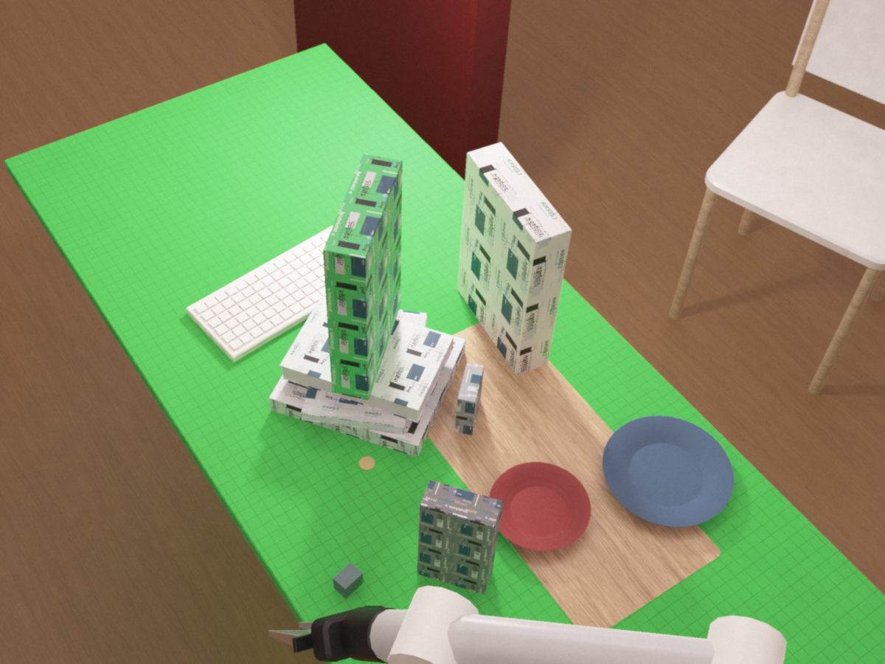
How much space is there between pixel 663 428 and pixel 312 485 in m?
0.52

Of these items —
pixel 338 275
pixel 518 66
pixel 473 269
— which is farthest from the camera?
pixel 518 66

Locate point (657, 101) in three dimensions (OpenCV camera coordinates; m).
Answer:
(0.648, -0.695, 3.297)

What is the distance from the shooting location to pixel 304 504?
150.9 centimetres

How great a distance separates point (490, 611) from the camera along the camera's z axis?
141.7 centimetres

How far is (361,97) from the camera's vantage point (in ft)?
6.84

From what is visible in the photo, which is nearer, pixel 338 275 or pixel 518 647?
pixel 518 647

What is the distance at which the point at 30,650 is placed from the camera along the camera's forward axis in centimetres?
212.4

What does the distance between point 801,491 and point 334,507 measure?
4.339 feet

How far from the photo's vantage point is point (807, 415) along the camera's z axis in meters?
2.56

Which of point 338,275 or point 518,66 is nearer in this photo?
point 338,275

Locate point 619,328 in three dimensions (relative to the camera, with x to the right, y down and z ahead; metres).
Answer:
(0.438, -0.008, 2.711)

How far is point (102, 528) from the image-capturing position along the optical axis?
230.0 centimetres

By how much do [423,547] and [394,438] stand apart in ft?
0.68

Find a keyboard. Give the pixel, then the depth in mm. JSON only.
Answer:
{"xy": [264, 300], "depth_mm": 1726}

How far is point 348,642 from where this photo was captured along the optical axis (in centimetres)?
113.1

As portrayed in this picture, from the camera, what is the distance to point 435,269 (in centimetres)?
180.3

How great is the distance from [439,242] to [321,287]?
0.23 m
